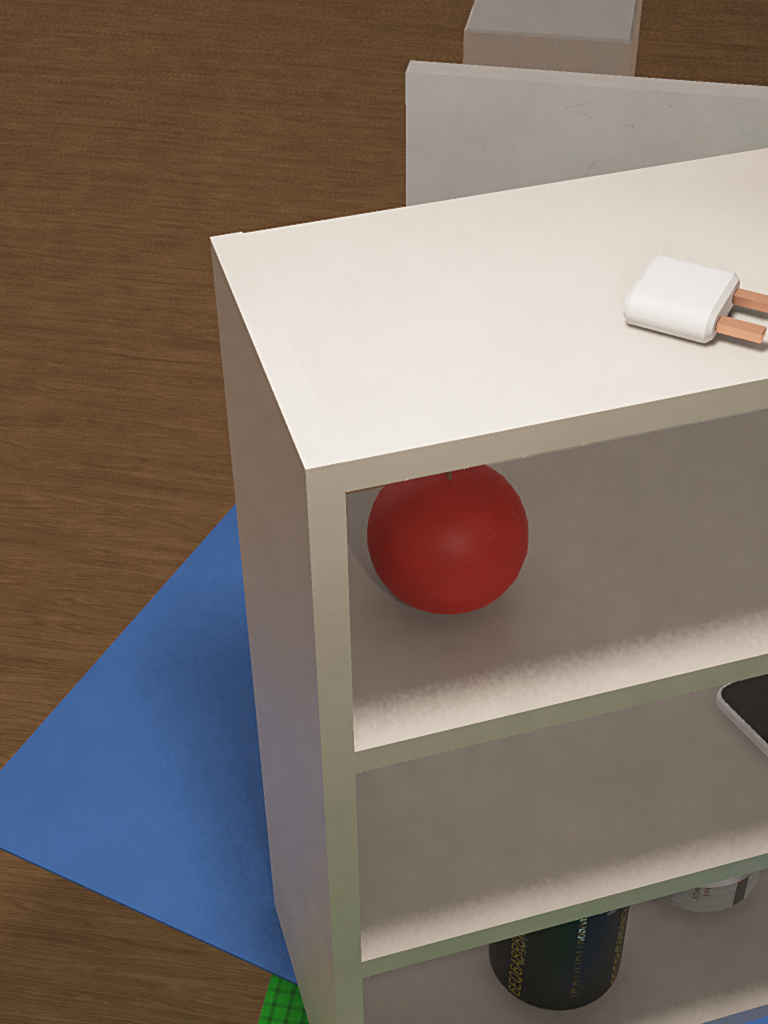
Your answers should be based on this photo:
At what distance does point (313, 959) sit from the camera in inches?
33.53

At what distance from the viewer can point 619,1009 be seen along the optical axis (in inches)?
36.79

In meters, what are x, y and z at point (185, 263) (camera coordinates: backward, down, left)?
(-2.776, -0.447, 0.357)

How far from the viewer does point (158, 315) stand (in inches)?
104.39

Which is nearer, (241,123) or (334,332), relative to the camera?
(334,332)

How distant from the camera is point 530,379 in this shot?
59.8 cm

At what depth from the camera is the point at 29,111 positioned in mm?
3226

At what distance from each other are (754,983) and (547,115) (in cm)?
62.8

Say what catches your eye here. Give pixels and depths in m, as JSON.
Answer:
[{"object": "charger", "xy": [692, 301], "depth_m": 0.610}]

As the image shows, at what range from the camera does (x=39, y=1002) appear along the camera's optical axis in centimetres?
166.4

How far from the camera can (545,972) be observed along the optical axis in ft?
2.963

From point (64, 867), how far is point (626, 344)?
23.80 inches

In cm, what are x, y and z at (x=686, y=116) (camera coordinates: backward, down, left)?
(-113.1, -29.0, -22.2)

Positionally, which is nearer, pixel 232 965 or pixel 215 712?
pixel 215 712

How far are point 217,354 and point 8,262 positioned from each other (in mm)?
495

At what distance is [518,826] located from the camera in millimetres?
838

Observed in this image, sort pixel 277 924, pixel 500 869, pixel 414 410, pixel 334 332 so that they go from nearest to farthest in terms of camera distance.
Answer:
1. pixel 414 410
2. pixel 334 332
3. pixel 500 869
4. pixel 277 924

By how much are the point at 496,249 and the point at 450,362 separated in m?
0.086
